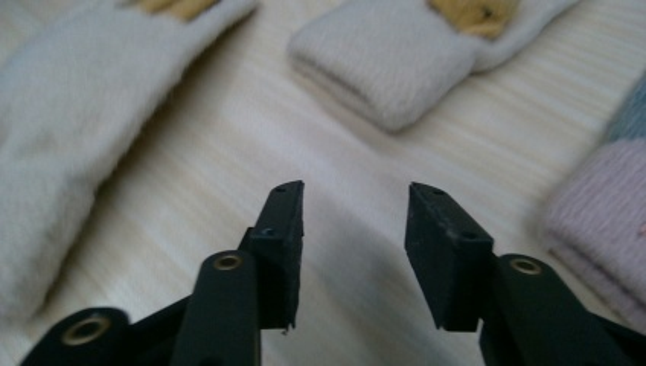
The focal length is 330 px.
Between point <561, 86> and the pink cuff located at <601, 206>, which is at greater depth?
point <561, 86>

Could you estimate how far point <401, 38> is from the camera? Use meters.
0.142

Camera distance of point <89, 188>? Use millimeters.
131

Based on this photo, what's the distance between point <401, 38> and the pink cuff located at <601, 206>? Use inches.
3.8

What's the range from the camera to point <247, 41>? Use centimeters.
17.3

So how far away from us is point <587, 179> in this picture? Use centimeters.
11.8

